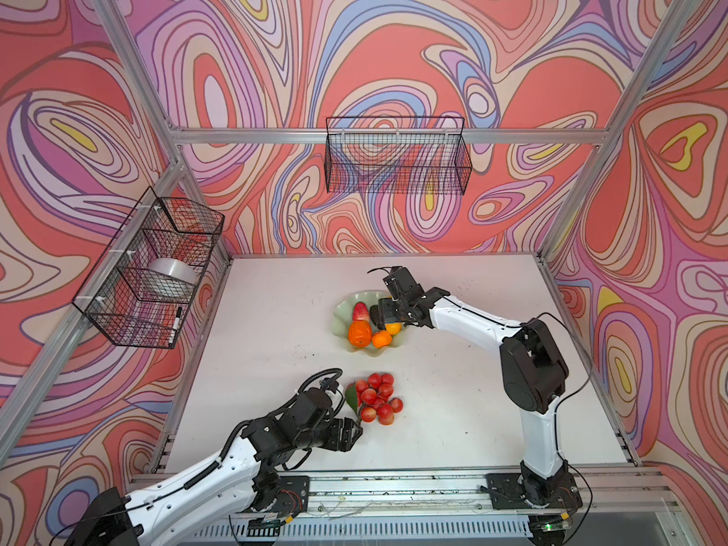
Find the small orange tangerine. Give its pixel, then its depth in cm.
(380, 338), 95.7 cm
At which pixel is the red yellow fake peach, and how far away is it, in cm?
(360, 312), 101.9 cm
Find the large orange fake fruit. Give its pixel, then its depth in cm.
(360, 331), 96.0 cm
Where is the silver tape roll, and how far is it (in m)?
(167, 272), 0.758 m
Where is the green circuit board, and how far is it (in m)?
(258, 526), 0.721 m
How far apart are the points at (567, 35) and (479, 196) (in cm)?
45.0
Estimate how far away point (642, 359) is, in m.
0.828
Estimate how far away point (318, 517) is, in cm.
71.9
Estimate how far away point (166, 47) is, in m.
0.777
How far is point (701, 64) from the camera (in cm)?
68.4
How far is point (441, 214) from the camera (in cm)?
115.8
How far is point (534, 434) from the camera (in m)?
0.602
